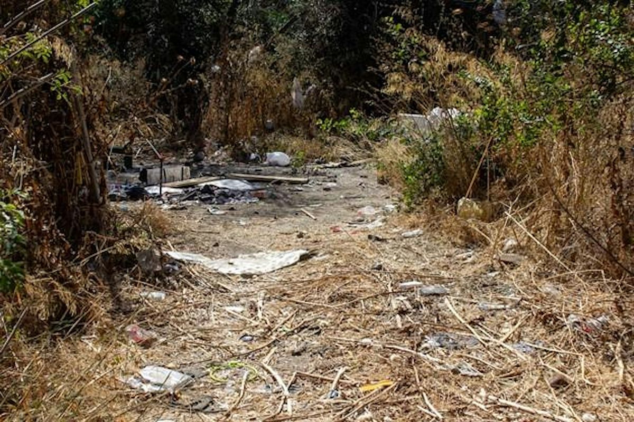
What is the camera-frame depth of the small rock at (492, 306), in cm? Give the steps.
Edge pixels: (476, 305), (508, 307)
True size across the view ≈ 15.3 cm
Apparent size = √((508 - 476)² + (307 - 305)²) = 32 px
Focal length ≈ 680 px
Depth = focal length × true size / apparent size = 680 × 15.3 / 32 = 325.1 cm
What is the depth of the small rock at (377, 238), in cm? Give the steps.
Edge pixels: (367, 237), (386, 239)
True size across the view ≈ 13.2 cm
Apparent size = √((386 - 367)² + (239 - 237)²) = 19 px
Depth = focal length × true size / apparent size = 680 × 13.2 / 19 = 472.4 cm
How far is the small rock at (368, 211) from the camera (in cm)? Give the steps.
Edge pixels: (357, 211), (379, 211)
True size across the view ≈ 19.2 cm
Apparent size = 379 - 357 = 22 px
Depth = focal length × true size / apparent size = 680 × 19.2 / 22 = 593.5 cm
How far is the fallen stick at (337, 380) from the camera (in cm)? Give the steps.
Edge pixels: (344, 366), (330, 391)
True size across the view ≈ 11.3 cm
Apparent size = √((344 - 330)² + (391 - 366)²) = 29 px
Depth = focal length × true size / apparent size = 680 × 11.3 / 29 = 265.0 cm
